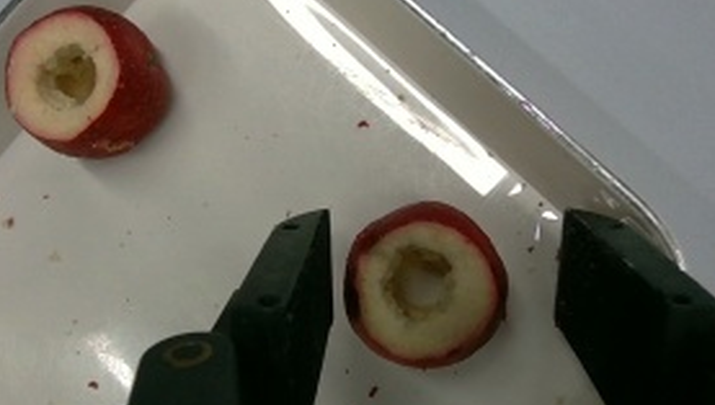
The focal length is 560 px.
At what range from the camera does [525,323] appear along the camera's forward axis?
0.113m

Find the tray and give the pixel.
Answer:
[571,143]

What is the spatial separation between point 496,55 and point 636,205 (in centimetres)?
4.9

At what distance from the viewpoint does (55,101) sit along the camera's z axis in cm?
11.9

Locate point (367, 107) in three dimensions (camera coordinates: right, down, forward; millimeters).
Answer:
(2, -21, 123)

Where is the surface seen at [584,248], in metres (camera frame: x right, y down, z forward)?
(0.035, 0.007, 0.084)

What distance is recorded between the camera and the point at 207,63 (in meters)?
0.132

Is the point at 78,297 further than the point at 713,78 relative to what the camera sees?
Yes

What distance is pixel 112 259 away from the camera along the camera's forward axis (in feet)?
0.435

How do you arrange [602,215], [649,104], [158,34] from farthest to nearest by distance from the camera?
1. [158,34]
2. [649,104]
3. [602,215]

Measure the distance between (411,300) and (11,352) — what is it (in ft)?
0.325

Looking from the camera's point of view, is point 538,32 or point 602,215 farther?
point 538,32

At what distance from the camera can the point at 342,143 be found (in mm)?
123

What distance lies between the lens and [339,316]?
0.121 m

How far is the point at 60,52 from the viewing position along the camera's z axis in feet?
0.388

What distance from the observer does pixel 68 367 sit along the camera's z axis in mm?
133
